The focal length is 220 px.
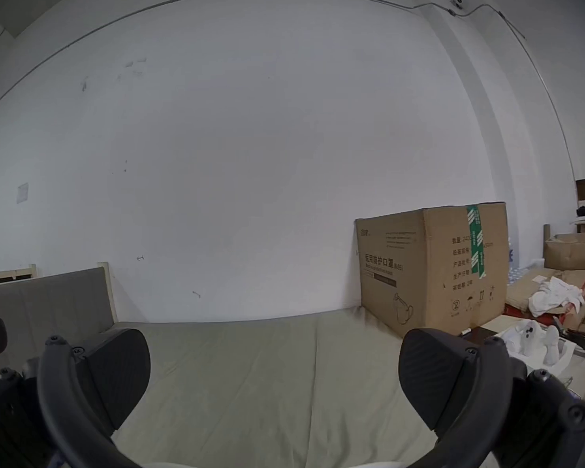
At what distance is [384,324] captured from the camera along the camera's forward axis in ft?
3.08

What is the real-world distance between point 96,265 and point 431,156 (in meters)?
2.34

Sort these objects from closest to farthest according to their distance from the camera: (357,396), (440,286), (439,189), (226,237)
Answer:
(357,396)
(440,286)
(226,237)
(439,189)

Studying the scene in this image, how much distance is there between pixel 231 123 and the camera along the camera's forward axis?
3.828ft

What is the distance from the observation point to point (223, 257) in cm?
116.3

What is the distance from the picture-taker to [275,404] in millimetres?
490

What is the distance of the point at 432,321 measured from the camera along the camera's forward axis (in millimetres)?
655

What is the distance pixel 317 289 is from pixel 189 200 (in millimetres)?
866

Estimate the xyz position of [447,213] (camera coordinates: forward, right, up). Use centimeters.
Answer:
(66.0, 53.9, 6.5)

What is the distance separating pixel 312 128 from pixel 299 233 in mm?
621

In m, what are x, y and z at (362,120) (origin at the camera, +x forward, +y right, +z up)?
(1.251, 0.453, 0.700)

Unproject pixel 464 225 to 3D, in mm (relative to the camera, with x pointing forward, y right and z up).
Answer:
(668, 628, 26)

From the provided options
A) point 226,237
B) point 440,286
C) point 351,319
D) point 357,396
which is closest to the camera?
point 357,396

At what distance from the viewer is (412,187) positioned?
4.206 ft

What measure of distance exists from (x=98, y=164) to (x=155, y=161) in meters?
0.48

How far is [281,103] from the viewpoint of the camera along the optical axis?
1199 millimetres

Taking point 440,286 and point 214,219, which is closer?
point 440,286

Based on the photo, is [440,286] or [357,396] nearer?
[357,396]

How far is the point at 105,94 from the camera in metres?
1.05

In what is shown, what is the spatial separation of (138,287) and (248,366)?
0.87m

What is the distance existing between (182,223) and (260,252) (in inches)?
18.26

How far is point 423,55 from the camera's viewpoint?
131.6 cm

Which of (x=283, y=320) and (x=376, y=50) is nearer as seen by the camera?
(x=283, y=320)
